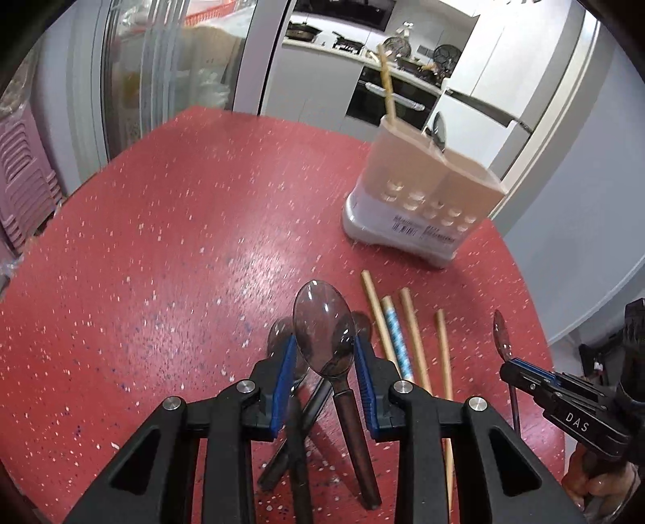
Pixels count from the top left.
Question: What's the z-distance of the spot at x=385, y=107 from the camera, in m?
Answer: ~1.548m

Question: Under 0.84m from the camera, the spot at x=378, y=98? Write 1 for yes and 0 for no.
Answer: 0

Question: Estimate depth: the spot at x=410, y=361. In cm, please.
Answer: ~27.2cm

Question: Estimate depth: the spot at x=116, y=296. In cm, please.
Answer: ~20.6cm

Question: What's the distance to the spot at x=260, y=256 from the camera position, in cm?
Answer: ~29.8cm

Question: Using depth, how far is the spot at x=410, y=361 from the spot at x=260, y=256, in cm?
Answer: ~22.2cm

